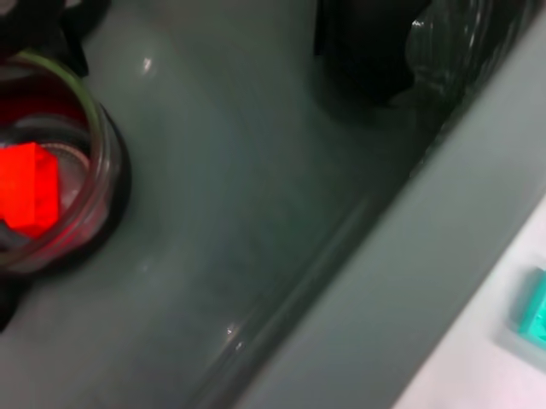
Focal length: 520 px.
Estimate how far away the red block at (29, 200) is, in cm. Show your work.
Real size ≈ 3.3 cm
Edge pixels: (29, 143), (29, 235)
Apparent size = 235 − 143 = 92 px
Depth = focal length × real size / apparent size = 520 × 3.3 / 92 = 18.7 cm
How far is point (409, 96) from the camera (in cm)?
19.4
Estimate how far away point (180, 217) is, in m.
0.202
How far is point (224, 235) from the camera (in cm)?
20.0
